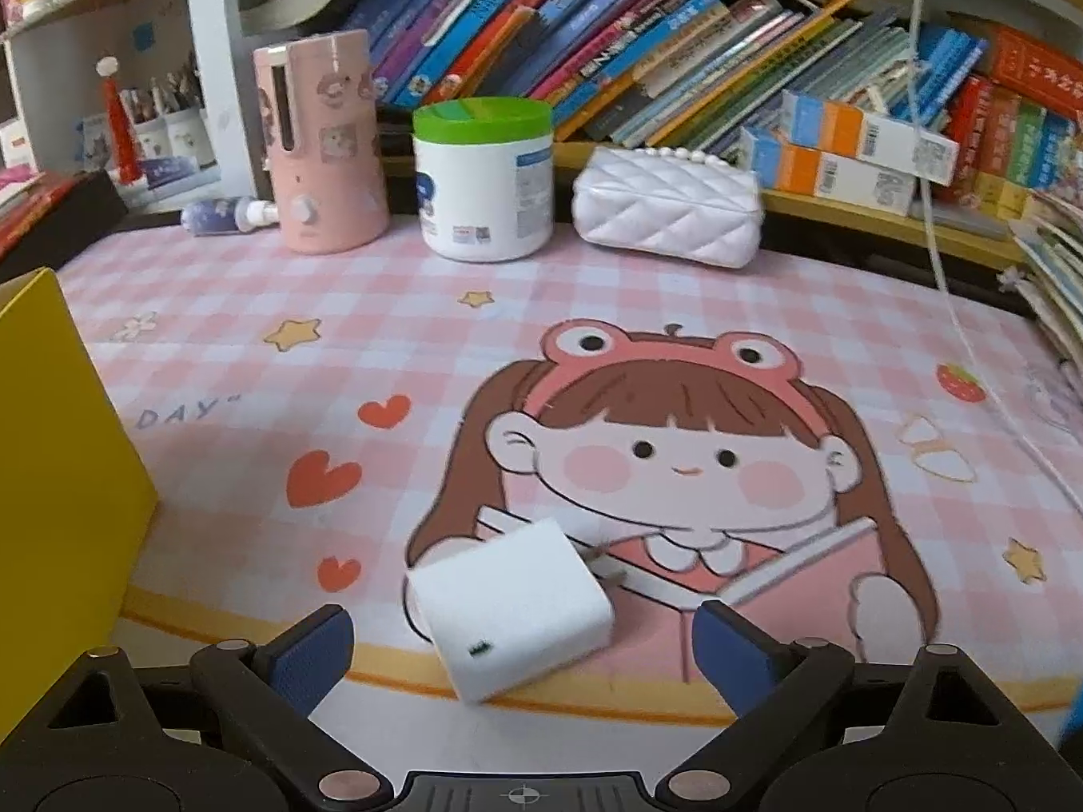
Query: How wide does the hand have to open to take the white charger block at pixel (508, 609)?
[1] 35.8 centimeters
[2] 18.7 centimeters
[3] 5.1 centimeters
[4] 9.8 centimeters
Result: [3] 5.1 centimeters
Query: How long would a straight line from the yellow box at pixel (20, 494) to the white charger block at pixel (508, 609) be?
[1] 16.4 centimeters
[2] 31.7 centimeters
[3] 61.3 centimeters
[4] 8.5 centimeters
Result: [1] 16.4 centimeters
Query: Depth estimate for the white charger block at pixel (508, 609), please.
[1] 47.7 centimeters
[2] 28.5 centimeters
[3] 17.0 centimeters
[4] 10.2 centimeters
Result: [3] 17.0 centimeters
